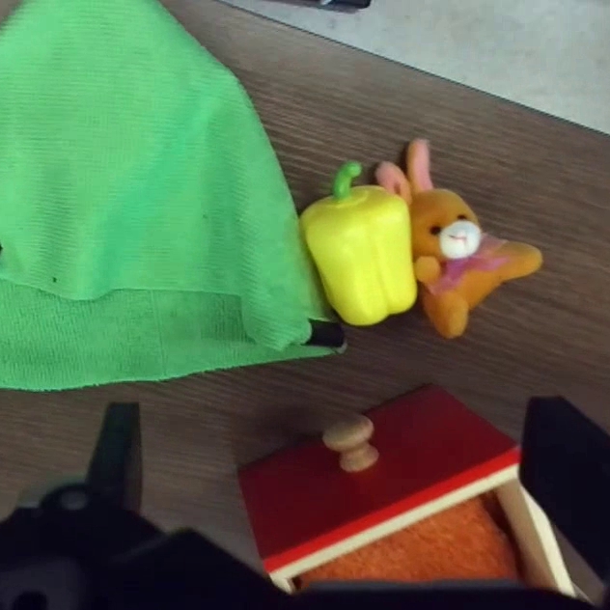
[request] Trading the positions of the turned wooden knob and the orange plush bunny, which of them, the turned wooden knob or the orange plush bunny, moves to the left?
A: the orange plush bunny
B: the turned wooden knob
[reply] A: the orange plush bunny
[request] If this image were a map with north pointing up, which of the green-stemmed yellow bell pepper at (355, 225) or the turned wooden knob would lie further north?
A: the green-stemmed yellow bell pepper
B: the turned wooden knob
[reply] A: the green-stemmed yellow bell pepper
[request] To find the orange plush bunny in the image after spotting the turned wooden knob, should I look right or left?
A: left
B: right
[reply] B: right
